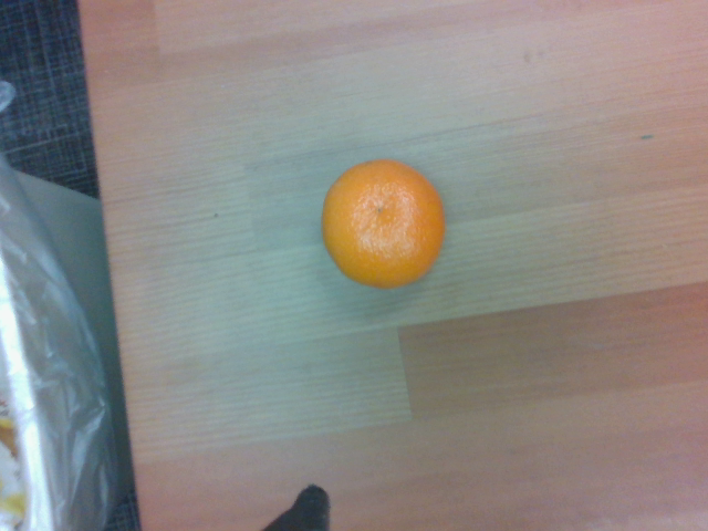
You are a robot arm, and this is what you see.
Prompt: I need to know if the spot at pixel column 229, row 107 is closer than 0.1 m to the camera. True or false?
Response: False

Prompt: I need to know if the spot at pixel column 28, row 91 is closer than 0.5 m to the camera. True or false?
Response: False

Prompt: I need to know if the spot at pixel column 208, row 70 is closer than 0.2 m to the camera. True or false?
Response: False

Prompt: I need to know if the spot at pixel column 448, row 318 is closer than 0.15 m to the camera. True or false?
Response: False

Prompt: I need to know if the spot at pixel column 470, row 264 is closer than 0.2 m to the camera. True or false?
Response: False

Prompt: I need to know if the spot at pixel column 431, row 249 is closer than 0.5 m to the camera. True or false?
Response: True

